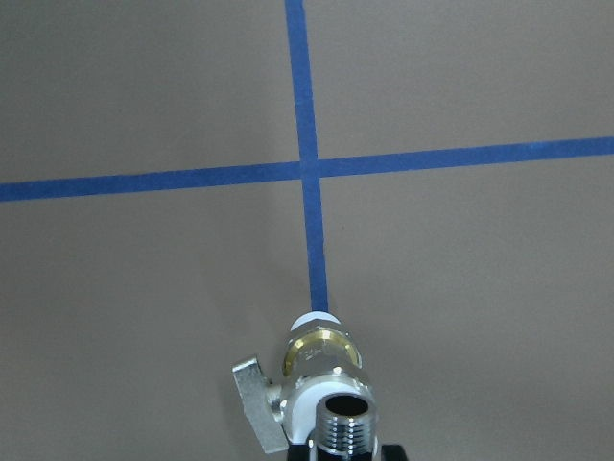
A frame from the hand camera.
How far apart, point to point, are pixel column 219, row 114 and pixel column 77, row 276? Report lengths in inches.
Approximately 4.8 in
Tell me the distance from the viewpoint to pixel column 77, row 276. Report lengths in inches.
Approximately 9.9 in
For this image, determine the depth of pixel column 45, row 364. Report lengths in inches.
Approximately 10.3 in
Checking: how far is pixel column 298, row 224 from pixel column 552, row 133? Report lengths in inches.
Approximately 5.9 in
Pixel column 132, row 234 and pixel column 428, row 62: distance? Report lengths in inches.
Approximately 7.4 in
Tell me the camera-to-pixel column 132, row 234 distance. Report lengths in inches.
Approximately 9.8 in
